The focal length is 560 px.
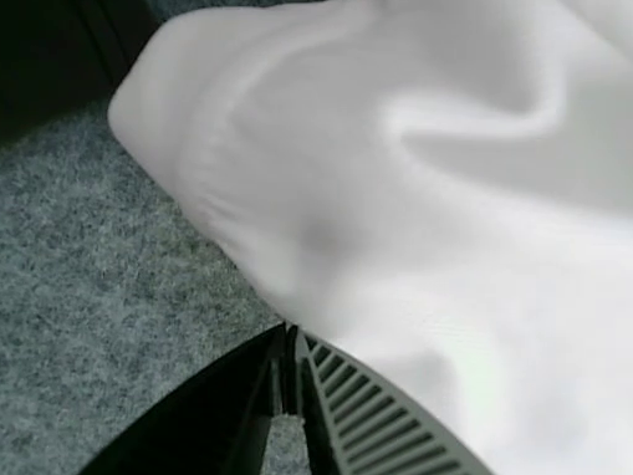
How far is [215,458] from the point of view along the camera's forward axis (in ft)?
0.306

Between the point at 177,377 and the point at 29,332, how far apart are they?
0.043 m

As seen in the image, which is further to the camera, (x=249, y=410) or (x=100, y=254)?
(x=100, y=254)

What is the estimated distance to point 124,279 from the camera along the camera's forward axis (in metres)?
0.158

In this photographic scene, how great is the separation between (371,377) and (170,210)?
74 mm

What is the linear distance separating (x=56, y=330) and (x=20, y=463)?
0.152 ft

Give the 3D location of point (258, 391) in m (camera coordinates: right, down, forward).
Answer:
(-0.012, 0.031, 0.115)

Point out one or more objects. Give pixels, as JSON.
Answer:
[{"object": "white shirt", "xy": [466, 209]}]

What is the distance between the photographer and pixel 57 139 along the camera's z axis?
14.8 cm

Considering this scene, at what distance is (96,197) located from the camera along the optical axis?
0.152 metres

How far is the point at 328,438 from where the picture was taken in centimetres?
9.9

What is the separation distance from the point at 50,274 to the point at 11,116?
4.3 cm

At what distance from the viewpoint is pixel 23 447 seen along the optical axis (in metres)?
0.168

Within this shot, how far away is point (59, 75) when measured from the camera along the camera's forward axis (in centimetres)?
14.5

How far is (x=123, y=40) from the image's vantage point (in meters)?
0.143

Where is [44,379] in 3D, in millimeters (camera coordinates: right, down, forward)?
(-79, 41, 162)

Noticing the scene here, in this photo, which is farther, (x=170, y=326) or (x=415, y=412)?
(x=170, y=326)
